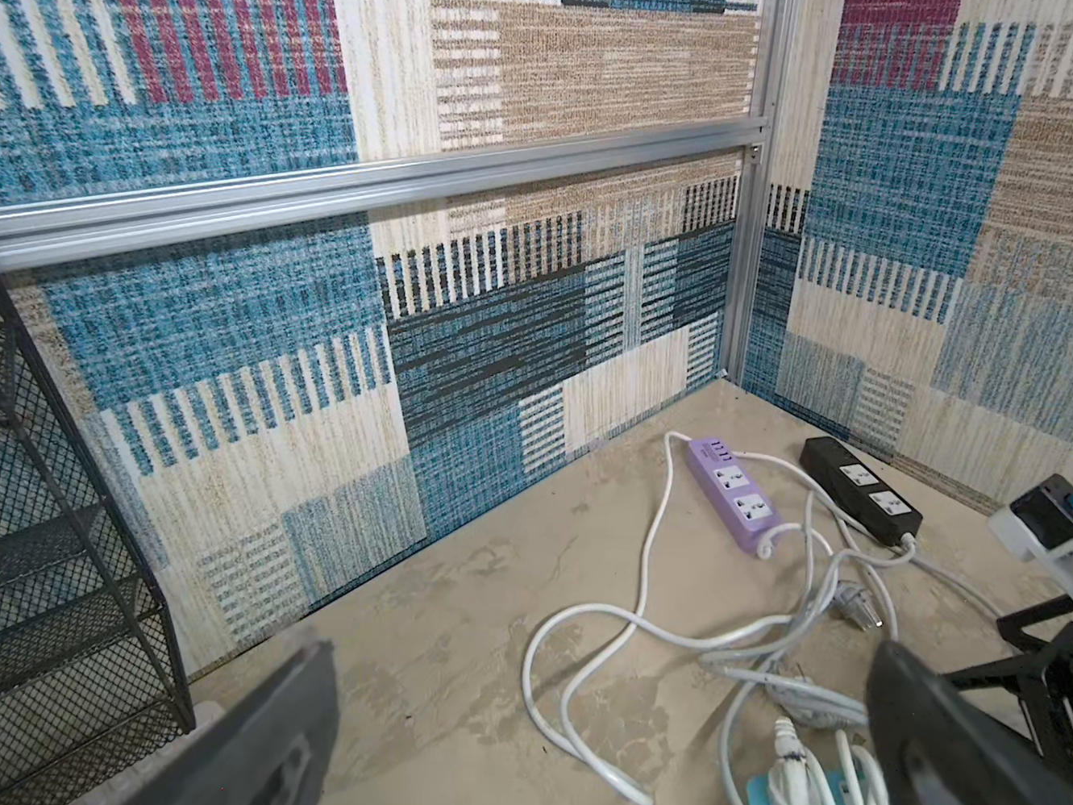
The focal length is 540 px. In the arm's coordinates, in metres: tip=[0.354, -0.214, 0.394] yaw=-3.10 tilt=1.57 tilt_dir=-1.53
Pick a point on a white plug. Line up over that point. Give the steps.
White plug: pixel (790, 775)
Going straight down, the gripper lands: below the picture
Offset right in the picture ~ 0.126 m
Offset up in the picture ~ 0.148 m
Picture right, in the arm's axes = (cos(yaw), sin(yaw)) = (cos(-3.10), sin(-3.10)) = (-0.999, -0.042)
Picture up, in the arm's axes = (-sin(yaw), cos(yaw)) = (0.042, -0.999)
Move = offset right * picture right + offset up * picture up = 0.126 * (-0.999, -0.042) + 0.148 * (0.042, -0.999) = (-0.120, -0.153) m
Target = tip + move = (0.354, -0.214) + (-0.120, -0.153) = (0.234, -0.367) m
Length of the move = sqrt((-0.120)**2 + (-0.153)**2) = 0.194 m
Lined up already (within 0.02 m)? 0.194 >= 0.02, so no
